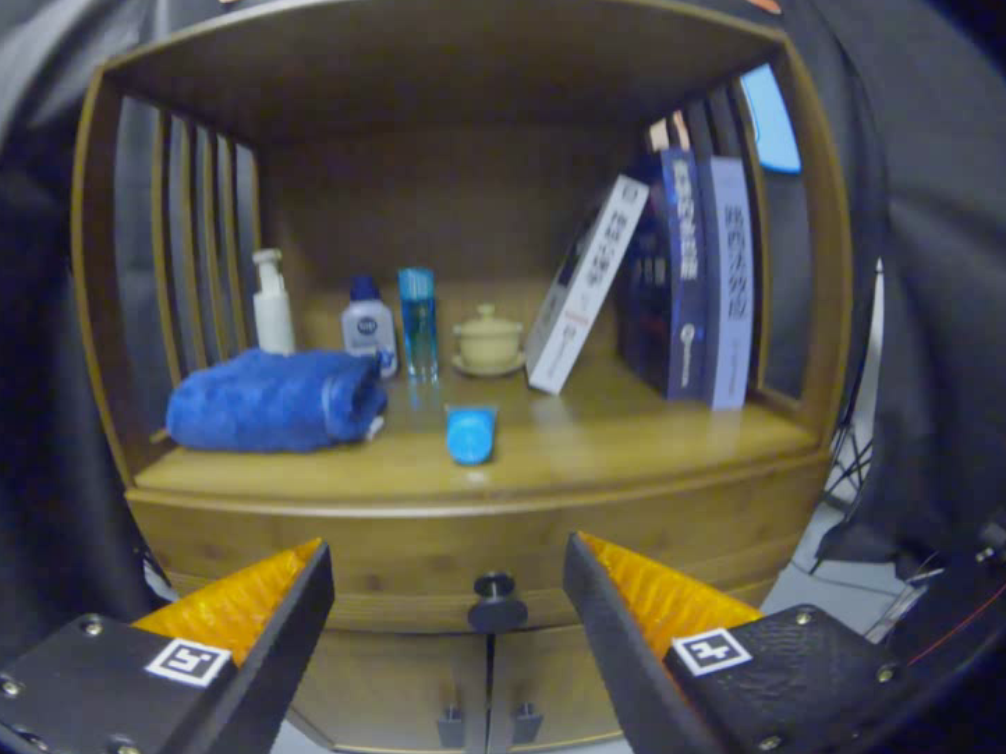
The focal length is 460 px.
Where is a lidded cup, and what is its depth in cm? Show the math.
Location: (489, 342)
Edge pixels: (454, 339), (521, 342)
Size in pixels = sqrt((521 - 454)^2 + (342 - 339)^2) = 67 px
Actual size: about 7.5 cm
Distance = focal length * actual size / size in pixels = 460 * 7.5 / 67 = 51.5 cm
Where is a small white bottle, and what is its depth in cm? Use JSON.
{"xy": [369, 325], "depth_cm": 52.2}
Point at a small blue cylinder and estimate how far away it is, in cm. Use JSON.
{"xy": [473, 434], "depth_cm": 30.7}
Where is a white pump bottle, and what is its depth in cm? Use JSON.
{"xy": [272, 303], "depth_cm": 48.2}
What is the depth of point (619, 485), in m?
0.274
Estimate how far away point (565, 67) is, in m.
0.326
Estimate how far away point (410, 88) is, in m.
0.375
